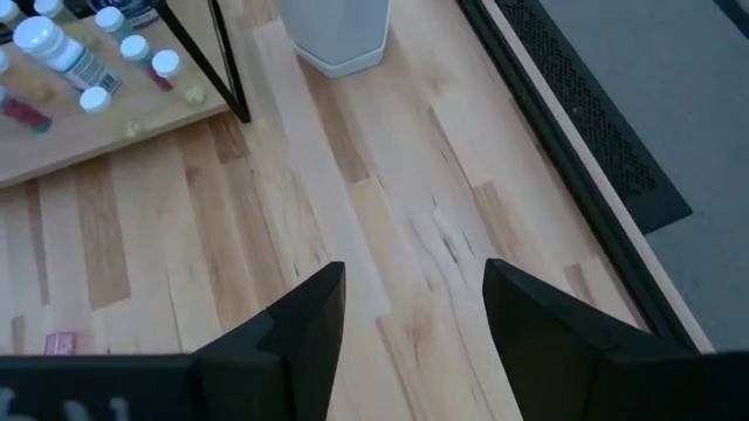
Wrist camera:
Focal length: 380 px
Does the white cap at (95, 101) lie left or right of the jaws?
Looks like left.
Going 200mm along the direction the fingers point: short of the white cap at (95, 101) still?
Yes
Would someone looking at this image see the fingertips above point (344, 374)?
Yes.
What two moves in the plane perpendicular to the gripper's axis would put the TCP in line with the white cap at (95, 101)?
You'd move 286mm left and 30mm up.
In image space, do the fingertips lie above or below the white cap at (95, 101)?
The fingertips appear below the white cap at (95, 101) in the camera image.
